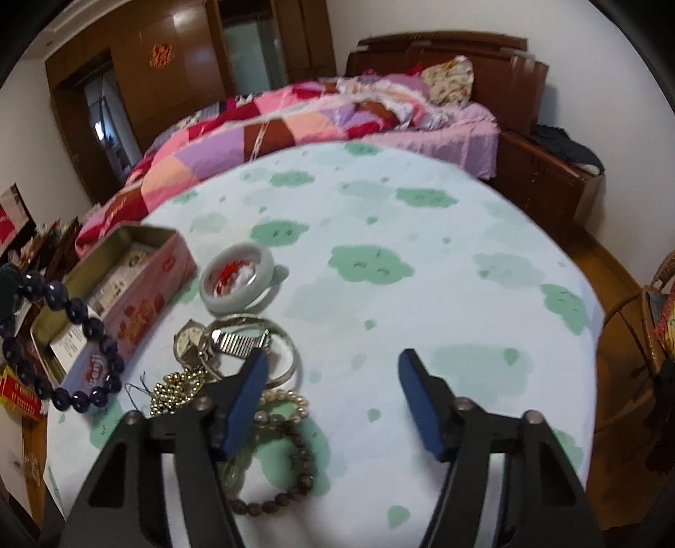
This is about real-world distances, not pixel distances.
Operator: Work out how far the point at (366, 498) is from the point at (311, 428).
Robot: 5.2 cm
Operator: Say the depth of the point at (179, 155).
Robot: 70.9 cm
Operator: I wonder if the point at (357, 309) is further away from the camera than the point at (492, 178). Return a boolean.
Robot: false
